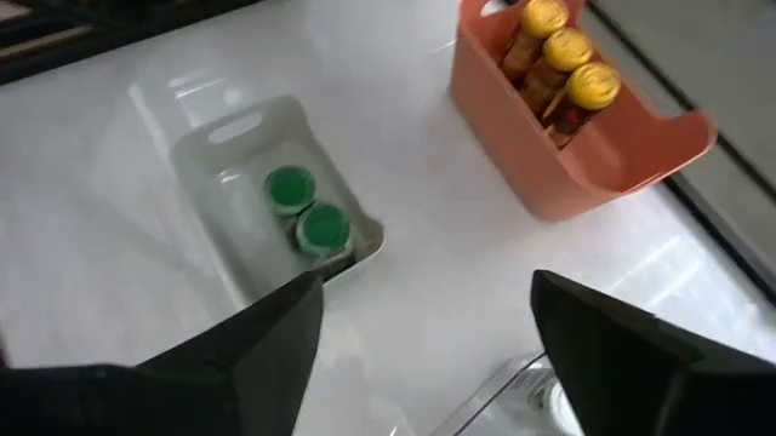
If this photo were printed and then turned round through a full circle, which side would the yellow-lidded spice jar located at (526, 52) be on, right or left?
Right.
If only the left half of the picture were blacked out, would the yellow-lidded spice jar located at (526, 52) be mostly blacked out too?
No.
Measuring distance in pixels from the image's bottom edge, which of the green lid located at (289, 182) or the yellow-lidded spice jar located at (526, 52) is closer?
The green lid.
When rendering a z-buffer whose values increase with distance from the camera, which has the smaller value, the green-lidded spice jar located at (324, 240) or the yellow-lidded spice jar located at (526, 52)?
The green-lidded spice jar.
